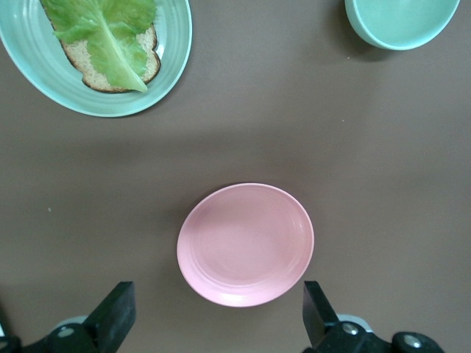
fingertip line-up move for the mint bowl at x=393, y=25: right by 0.207 m, up by 0.240 m
vertical error from the tool axis to the green plate at x=34, y=51, wrist view: up by 0.191 m
fingertip-to-pink plate at x=246, y=245 distance: 0.271 m
the green plate at x=34, y=51 approach depth from the fingertips: 0.166 m
lateral gap from the fingertips to the green plate at x=34, y=51: left by 0.214 m
